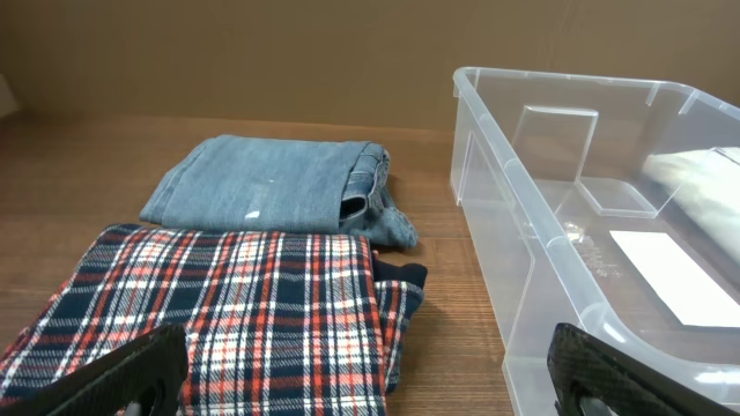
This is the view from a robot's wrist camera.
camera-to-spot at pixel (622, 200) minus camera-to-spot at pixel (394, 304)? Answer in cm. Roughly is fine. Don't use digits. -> twenty centimetres
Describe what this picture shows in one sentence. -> A folded plaid cloth and a folded piece of blue denim lie on a wooden surface beside a clear plastic bin with something white inside, with dark gripper fingers at the bottom edge.
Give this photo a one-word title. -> Laundry
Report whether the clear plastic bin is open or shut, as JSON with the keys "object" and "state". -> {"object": "clear plastic bin", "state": "open"}
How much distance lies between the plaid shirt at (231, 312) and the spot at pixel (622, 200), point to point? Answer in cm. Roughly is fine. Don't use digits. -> forty-six centimetres
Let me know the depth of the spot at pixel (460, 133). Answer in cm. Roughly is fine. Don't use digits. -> forty-one centimetres
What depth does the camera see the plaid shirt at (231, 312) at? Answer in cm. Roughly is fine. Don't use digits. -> twenty-four centimetres
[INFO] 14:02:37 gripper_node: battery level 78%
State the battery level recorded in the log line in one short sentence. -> The battery level is 78%.
